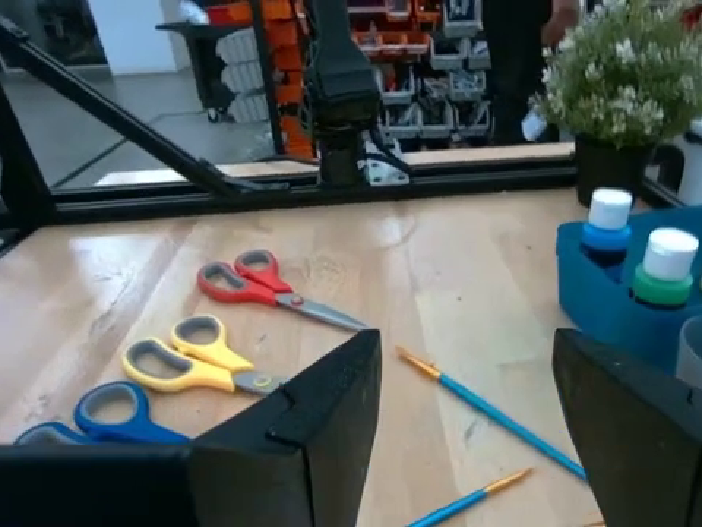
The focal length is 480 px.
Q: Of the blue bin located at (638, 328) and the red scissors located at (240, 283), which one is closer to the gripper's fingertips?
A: The blue bin.
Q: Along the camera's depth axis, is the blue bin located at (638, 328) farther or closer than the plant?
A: Closer.
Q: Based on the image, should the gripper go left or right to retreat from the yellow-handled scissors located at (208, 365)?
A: Right.
